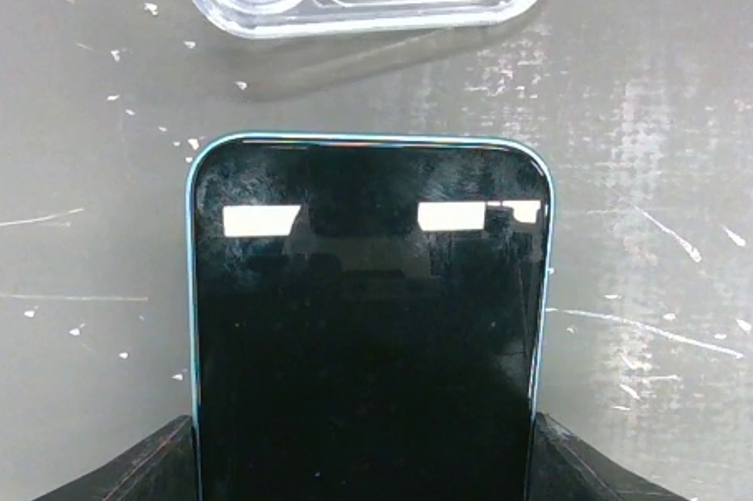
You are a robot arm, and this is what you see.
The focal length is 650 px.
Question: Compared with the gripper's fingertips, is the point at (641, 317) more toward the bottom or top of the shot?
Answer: top

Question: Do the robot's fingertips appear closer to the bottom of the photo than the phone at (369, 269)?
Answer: yes

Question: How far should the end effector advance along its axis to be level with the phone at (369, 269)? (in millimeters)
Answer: 13 mm

